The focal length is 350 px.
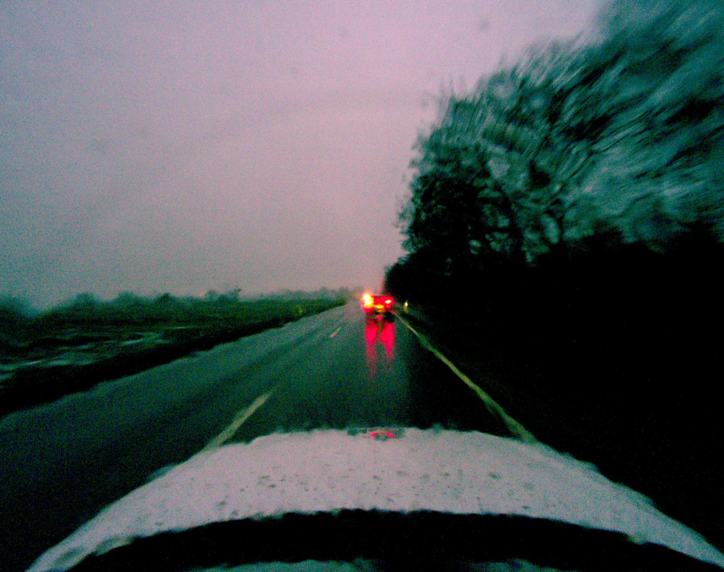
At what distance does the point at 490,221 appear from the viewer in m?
19.3

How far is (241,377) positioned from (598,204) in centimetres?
1283

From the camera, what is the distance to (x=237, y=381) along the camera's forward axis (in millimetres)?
6560

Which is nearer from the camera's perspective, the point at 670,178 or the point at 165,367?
the point at 670,178

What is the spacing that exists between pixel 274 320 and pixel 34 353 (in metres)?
13.0

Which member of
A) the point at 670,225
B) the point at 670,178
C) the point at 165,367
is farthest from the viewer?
the point at 670,225

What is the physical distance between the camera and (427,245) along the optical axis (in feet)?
104

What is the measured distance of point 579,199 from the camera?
12.3 metres

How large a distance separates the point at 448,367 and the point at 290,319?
1991 cm

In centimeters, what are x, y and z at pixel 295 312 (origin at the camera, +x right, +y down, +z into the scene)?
(-528, 215, 2856)

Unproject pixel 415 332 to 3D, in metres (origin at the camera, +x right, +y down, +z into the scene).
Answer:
(2.18, 1.89, 14.33)

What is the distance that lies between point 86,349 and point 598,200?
87.6ft

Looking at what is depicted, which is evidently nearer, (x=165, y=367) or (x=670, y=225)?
(x=165, y=367)

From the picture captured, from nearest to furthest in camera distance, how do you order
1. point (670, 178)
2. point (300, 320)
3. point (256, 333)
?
point (670, 178)
point (256, 333)
point (300, 320)

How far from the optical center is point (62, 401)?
5998 millimetres

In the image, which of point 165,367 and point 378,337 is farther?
point 378,337

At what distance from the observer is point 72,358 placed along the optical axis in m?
17.8

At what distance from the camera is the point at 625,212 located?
12.2 m

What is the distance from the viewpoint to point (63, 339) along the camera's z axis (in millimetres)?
26619

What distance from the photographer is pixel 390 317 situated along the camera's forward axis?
2127 cm

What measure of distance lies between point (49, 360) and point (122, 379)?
14324 mm

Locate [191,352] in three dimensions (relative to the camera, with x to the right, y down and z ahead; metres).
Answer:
(-5.70, 2.21, 11.96)

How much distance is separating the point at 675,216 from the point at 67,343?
31.6 m
